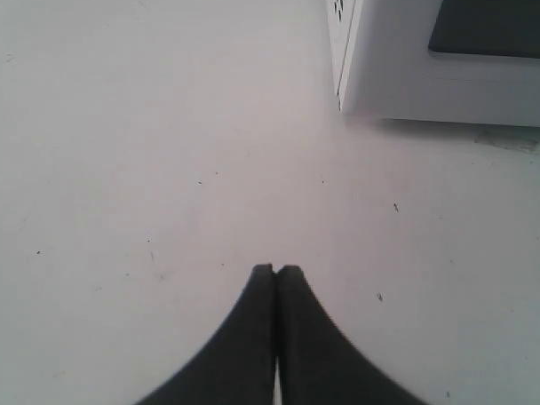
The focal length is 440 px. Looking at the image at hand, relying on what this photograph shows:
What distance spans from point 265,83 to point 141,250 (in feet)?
0.70

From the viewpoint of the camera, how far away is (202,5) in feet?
1.73

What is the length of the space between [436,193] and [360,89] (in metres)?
0.10

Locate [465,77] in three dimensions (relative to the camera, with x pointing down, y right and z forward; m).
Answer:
(-0.094, 0.148, 0.328)

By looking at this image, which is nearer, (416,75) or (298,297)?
(298,297)

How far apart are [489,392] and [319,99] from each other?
26.8 centimetres

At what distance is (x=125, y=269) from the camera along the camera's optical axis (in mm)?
268

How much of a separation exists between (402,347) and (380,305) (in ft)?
0.09

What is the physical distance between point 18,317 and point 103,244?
60 mm

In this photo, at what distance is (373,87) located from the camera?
337mm

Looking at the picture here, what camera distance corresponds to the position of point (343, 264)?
0.917 ft

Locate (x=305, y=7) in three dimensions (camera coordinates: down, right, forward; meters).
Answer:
(-0.245, 0.044, 0.539)

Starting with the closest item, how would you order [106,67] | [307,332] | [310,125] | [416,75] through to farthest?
[307,332], [416,75], [310,125], [106,67]

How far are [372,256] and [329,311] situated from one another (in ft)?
0.17

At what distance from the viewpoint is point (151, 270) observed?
269 millimetres

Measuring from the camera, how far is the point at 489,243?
0.976 ft

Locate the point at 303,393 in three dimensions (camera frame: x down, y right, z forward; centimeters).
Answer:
(2.8, 0.5, 6.5)

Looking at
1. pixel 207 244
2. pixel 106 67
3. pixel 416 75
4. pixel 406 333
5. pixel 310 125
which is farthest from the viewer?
pixel 106 67

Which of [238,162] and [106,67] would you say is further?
[106,67]

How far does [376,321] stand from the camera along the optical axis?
0.834 feet

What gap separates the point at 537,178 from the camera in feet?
1.14

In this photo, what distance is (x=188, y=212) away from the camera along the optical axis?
11.87 inches

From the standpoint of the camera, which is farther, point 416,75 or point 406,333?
point 416,75
